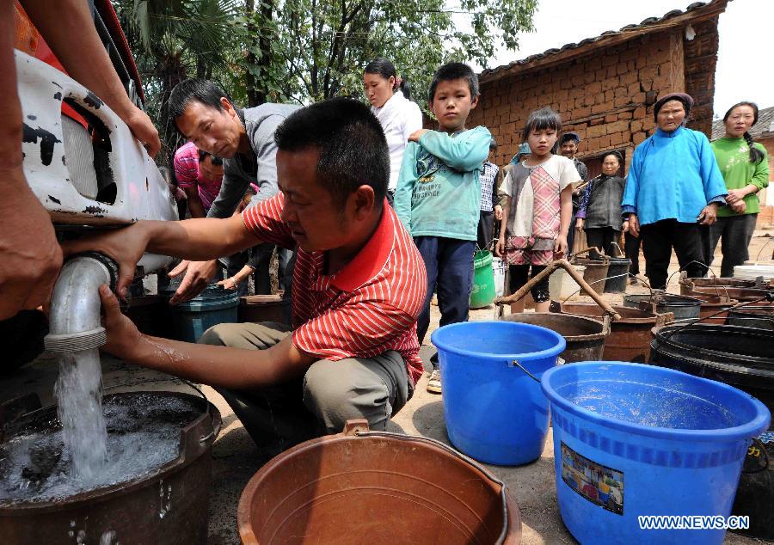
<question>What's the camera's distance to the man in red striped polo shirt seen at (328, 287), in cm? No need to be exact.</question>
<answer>118</answer>
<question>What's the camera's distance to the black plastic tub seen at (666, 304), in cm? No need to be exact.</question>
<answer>216</answer>
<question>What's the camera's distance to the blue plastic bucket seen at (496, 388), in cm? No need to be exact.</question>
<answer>138</answer>
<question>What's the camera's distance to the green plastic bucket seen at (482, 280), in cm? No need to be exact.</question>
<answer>337</answer>
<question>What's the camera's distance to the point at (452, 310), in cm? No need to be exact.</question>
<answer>202</answer>
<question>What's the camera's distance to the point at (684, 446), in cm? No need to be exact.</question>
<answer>95</answer>
